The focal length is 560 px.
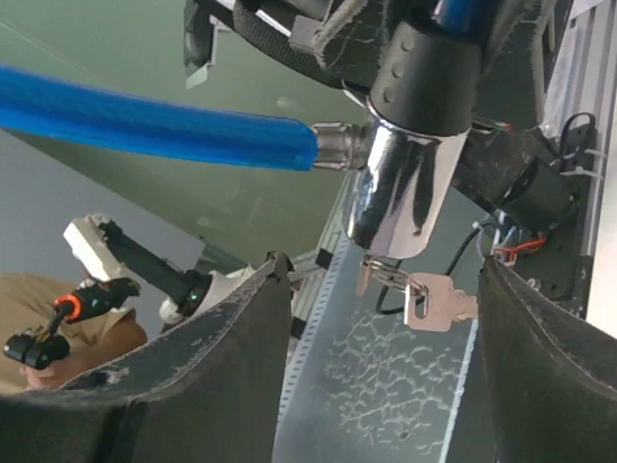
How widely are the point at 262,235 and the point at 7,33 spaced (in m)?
1.031

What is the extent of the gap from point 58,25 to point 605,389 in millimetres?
1757

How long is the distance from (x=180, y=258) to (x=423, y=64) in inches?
83.76

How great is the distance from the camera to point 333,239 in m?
0.976

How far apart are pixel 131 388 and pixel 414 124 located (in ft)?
0.243

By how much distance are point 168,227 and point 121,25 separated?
864mm

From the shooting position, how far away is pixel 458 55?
106mm

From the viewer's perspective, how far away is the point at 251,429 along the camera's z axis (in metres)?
0.107

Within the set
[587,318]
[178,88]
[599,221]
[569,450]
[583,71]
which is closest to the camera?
[569,450]

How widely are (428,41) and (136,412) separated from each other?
0.082m

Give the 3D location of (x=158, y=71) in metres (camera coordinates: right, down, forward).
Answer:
(-0.405, -0.443, 1.598)

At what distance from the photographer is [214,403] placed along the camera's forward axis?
8.5 centimetres

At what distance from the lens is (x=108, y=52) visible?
1597mm

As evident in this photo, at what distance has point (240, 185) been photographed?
206.0cm

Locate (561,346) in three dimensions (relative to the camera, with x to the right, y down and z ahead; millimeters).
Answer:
(40, 18, 84)

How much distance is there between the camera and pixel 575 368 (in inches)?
2.96

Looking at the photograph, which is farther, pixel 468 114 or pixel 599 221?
pixel 599 221

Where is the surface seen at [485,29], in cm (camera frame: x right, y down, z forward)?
(3.4, -3.9, 10.2)

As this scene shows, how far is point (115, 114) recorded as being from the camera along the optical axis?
0.380 feet

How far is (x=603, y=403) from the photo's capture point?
61 millimetres

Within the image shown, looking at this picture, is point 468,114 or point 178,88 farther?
point 178,88

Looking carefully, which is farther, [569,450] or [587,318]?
[587,318]

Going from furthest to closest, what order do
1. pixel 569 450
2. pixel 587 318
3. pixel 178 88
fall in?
pixel 178 88
pixel 587 318
pixel 569 450
